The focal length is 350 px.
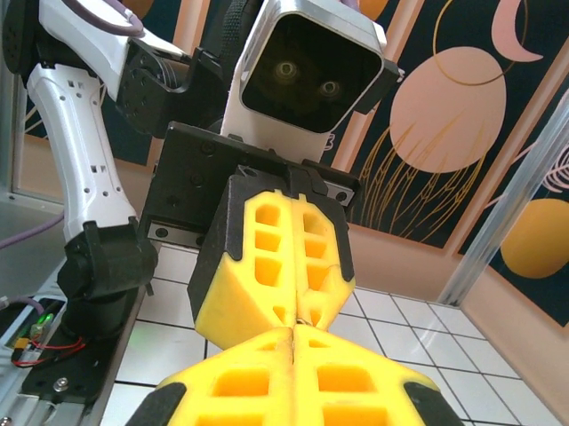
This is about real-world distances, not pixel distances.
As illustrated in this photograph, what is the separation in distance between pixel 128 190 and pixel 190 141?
0.61 metres

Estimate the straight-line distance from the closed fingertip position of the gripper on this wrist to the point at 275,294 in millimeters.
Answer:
19

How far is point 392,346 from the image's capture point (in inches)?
24.20

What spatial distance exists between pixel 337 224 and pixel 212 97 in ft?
0.52

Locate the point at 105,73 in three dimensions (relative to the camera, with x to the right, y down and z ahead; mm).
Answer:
(-152, -122, 296)

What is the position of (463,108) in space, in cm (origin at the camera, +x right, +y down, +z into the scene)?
(36.6, -22.1, 71.1)

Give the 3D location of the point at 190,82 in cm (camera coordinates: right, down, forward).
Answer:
(-6.4, -9.2, 23.8)

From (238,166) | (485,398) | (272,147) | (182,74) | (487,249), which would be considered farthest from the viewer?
(487,249)

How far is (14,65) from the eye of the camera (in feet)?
1.23

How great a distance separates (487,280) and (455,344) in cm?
23.3

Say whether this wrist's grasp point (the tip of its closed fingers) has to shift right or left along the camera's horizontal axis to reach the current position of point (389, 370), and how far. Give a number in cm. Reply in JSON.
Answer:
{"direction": "right", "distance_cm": 1.8}

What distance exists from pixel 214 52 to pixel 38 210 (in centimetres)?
56.0

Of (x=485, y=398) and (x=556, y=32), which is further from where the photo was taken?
(x=556, y=32)

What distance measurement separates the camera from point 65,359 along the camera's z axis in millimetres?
377

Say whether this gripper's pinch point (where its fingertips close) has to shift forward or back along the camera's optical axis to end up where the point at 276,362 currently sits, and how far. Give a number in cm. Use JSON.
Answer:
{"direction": "back", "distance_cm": 2.2}

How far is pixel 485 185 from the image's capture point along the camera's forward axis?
2.598ft

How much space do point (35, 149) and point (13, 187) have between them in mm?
82

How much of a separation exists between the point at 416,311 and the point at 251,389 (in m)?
0.76

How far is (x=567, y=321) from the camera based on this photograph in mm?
653

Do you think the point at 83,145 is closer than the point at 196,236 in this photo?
No

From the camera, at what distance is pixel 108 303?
39.0 cm

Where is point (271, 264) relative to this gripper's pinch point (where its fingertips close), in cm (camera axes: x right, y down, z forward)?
(-0.6, -1.8, 2.4)

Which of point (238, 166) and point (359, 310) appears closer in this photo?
point (238, 166)

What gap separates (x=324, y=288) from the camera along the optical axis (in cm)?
12.3

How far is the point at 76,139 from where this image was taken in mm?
374

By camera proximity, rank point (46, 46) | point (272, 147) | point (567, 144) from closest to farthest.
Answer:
point (272, 147), point (46, 46), point (567, 144)

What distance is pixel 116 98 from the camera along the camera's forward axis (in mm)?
282
